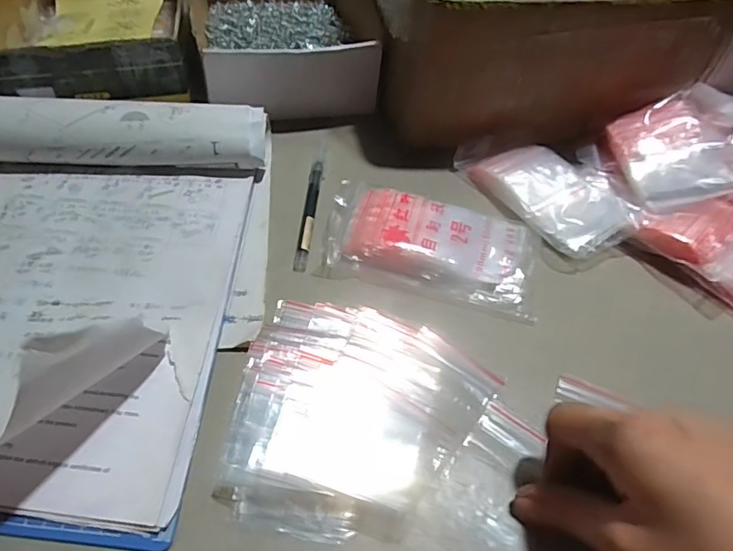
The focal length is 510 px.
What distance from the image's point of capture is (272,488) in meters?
0.27

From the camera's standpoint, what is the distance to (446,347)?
33.4cm

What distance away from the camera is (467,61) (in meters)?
0.42

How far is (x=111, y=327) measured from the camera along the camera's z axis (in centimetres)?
24.6

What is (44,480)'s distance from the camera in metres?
0.25

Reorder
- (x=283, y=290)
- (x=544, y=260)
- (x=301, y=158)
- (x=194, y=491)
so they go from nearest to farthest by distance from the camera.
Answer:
(x=194, y=491) < (x=283, y=290) < (x=544, y=260) < (x=301, y=158)

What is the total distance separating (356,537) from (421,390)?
0.09m

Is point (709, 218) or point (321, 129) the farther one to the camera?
point (321, 129)

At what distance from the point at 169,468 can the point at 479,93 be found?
36.0cm

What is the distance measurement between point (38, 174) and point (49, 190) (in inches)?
0.99

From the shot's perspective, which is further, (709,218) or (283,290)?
(709,218)

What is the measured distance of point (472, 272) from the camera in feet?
1.20

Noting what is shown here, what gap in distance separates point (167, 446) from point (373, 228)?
20.1 cm

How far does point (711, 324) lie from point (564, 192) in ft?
0.43

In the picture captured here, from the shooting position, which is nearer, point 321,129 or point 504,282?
point 504,282

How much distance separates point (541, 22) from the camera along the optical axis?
1.327ft

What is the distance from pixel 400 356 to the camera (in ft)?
1.06

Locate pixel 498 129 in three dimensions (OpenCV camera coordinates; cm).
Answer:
(10.8, -12.1, 45.6)

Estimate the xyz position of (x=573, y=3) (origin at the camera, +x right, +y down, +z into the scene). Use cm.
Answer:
(14.3, -19.1, 39.8)

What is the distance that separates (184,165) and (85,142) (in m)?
0.08

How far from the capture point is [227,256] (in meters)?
0.36

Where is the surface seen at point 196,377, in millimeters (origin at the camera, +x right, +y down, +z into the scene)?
(-104, 62, 299)

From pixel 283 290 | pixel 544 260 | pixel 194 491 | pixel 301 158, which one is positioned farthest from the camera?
pixel 301 158
